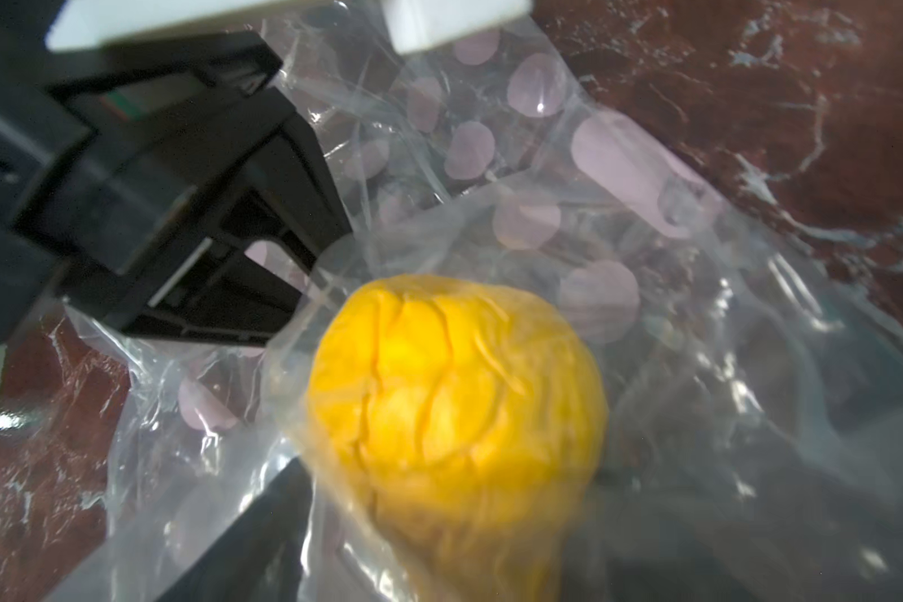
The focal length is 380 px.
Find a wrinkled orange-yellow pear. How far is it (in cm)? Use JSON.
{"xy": [458, 405], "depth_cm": 7.4}
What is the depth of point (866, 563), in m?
0.083
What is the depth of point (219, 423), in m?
0.162
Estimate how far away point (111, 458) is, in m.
0.178
